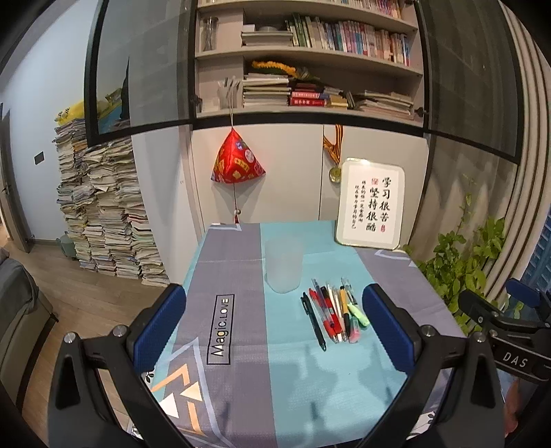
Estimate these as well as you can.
the surface at column 280, row 247 depth from viewpoint (cm) = 43.1
the surface at column 346, row 344 camera depth (cm) = 30.5
the surface at column 153, row 116 vs the surface at column 450, row 209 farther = surface at column 450, row 209
the surface at column 317, row 192 distance from viewpoint (cm) = 86.1
Euclidean distance the surface at column 280, row 247 to the surface at column 190, row 336 (cm) = 25.0
the surface at column 321, row 401 camera depth (cm) = 21.9
camera-to-surface at column 190, row 336 distance (cm) = 31.7
